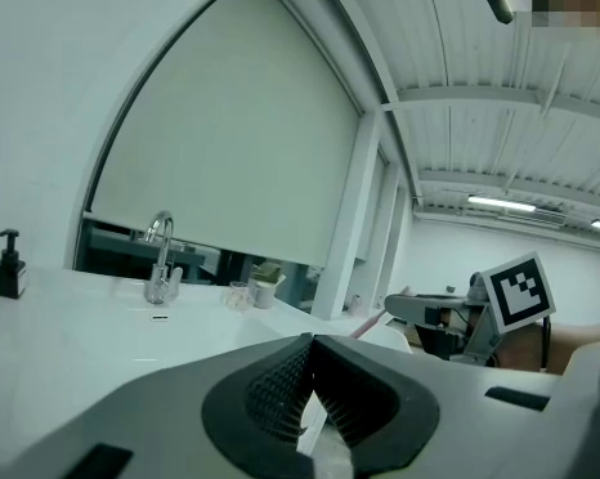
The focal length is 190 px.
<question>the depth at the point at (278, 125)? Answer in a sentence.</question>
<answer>The estimated depth of the point at (278, 125) from the camera is 1.05 m.</answer>
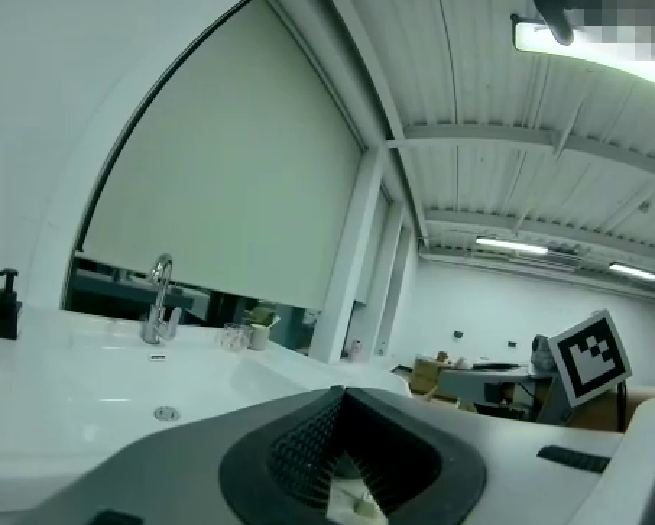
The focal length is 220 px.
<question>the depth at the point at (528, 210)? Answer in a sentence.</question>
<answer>The estimated depth of the point at (528, 210) from the camera is 2.30 m.</answer>
